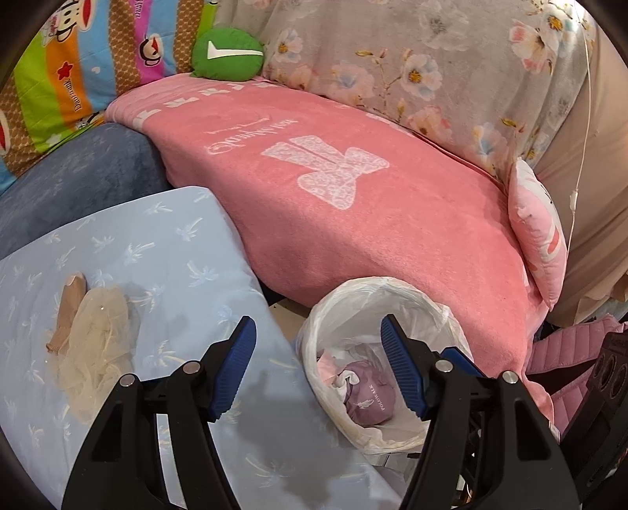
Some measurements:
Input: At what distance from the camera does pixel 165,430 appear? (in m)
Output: 0.17
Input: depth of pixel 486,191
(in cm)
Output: 65
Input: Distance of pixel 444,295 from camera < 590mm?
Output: Yes
